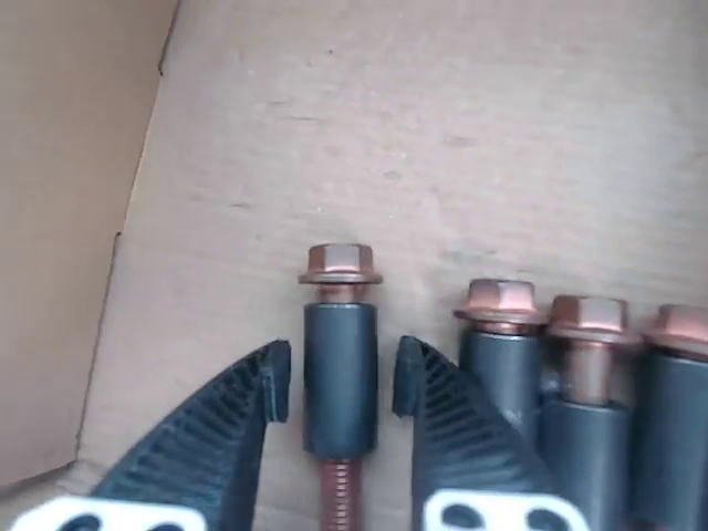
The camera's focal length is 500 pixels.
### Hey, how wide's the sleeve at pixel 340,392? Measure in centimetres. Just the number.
1.9

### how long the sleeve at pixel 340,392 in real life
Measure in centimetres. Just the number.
3.8

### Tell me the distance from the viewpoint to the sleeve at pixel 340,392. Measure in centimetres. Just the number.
12.5

